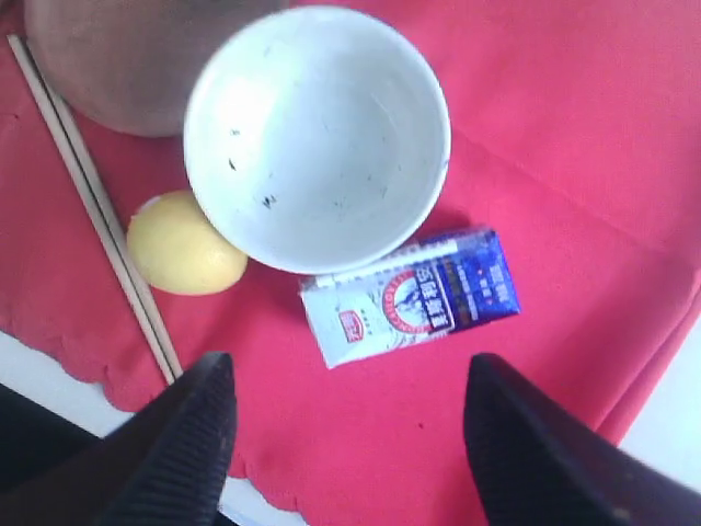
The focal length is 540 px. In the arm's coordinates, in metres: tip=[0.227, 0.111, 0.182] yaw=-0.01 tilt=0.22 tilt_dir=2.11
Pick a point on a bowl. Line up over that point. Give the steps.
Bowl: pixel (317, 137)
Spot straight below the gripper: (380, 262)
Offset right in the image ≈ -0.041 m
Offset up in the image ≈ 0.060 m
Image right, in the arm's axes = (cos(yaw), sin(yaw)) = (cos(-0.01), sin(-0.01)) = (1.000, -0.010)
Image up, in the arm's axes = (-sin(yaw), cos(yaw)) = (0.010, 1.000)
Move = offset right × image right + offset up × image up = -0.041 × (1.000, -0.010) + 0.060 × (0.010, 1.000) = (-0.040, 0.060) m
New position = tip + move = (0.227, 0.111) + (-0.040, 0.060) = (0.187, 0.171) m
Distance to move = √((-0.040)² + 0.060²) = 0.072 m
Lined up to begin with (within 0.02 m)? 0.072 ≥ 0.02, so no
